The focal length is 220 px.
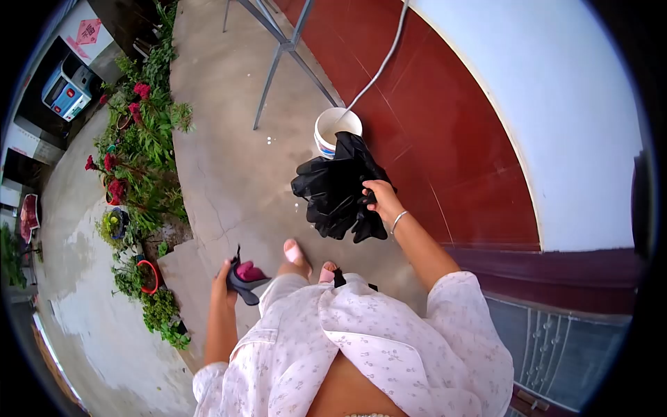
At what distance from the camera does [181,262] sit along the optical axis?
1.367 m

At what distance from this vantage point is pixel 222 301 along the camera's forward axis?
0.427 meters

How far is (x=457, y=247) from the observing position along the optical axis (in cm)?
84.3

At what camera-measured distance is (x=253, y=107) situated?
1.457 m

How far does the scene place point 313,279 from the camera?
4.059 feet

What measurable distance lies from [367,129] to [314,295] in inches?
49.06

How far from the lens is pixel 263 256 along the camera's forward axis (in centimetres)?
130.9

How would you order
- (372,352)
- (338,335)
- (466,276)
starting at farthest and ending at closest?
(466,276) > (338,335) > (372,352)

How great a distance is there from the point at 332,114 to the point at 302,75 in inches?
23.52

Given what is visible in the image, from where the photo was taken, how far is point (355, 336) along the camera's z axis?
198 mm

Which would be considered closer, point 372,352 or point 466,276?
point 372,352

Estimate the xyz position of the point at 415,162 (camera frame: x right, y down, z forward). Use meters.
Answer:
(0.464, -0.214, 1.005)

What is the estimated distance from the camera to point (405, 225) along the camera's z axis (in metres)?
0.427

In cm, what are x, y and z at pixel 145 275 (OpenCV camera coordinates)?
(-166.5, 65.6, 140.3)

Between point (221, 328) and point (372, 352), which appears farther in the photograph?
point (221, 328)

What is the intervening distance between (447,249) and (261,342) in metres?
0.981

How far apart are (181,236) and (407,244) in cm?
237.9

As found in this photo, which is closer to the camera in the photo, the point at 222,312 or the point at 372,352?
the point at 372,352

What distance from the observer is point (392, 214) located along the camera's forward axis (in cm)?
44.5

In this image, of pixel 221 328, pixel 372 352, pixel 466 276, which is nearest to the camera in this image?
pixel 372 352

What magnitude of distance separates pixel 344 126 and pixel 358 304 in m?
1.160

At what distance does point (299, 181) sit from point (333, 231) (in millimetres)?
232

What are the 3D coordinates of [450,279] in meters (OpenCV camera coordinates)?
(0.235, 0.138, 0.330)
